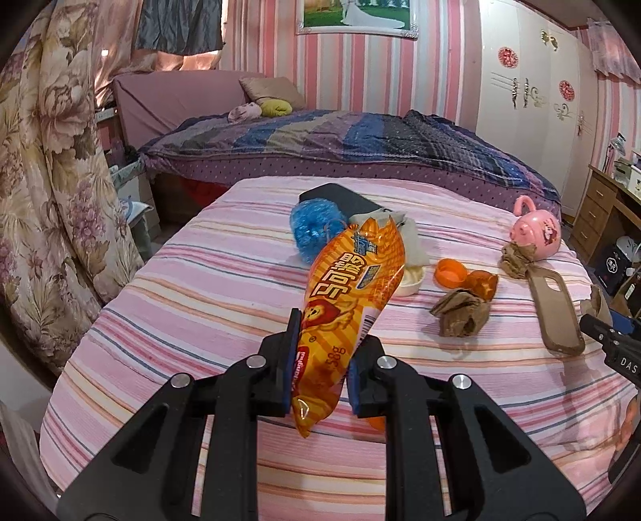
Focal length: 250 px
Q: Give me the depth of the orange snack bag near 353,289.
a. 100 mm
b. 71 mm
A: a. 100 mm
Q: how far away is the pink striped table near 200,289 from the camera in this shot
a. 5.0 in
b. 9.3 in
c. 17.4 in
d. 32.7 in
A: b. 9.3 in
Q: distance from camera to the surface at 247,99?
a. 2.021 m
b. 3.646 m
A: a. 2.021 m
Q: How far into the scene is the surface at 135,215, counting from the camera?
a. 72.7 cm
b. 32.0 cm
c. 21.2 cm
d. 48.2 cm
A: d. 48.2 cm
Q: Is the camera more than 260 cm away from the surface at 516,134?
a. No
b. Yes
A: a. No
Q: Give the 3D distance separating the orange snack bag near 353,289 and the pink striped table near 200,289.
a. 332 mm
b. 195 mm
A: b. 195 mm
